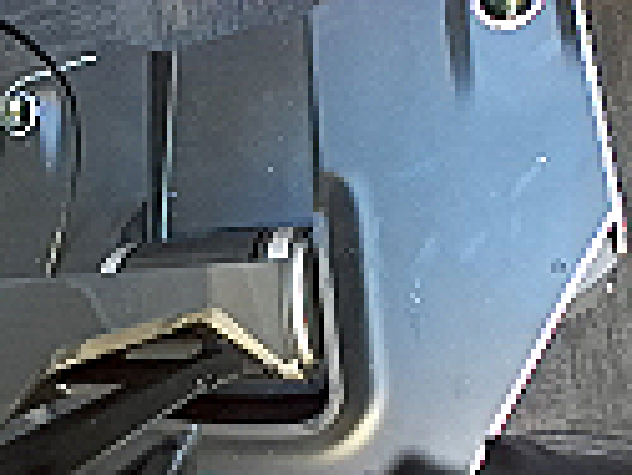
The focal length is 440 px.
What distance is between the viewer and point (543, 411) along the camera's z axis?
64.2 cm

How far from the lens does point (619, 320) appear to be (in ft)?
2.036

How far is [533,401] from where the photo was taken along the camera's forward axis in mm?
642

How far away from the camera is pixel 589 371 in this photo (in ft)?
2.065

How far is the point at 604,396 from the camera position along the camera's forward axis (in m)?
0.628

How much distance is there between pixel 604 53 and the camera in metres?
0.630

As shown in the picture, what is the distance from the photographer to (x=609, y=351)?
624 mm

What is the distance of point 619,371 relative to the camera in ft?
2.045
